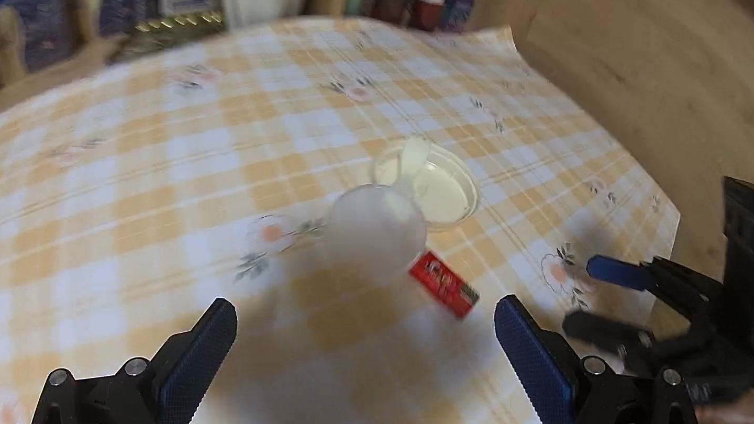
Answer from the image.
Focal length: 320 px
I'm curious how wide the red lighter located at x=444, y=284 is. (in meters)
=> I'd say 0.022 meters.
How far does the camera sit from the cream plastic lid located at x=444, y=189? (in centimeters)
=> It's roughly 26.9 centimeters from the lens.
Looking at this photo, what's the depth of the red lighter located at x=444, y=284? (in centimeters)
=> It's about 19.5 centimeters away.
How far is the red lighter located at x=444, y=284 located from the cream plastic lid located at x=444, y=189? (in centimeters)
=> Roughly 9.9 centimeters in a straight line.
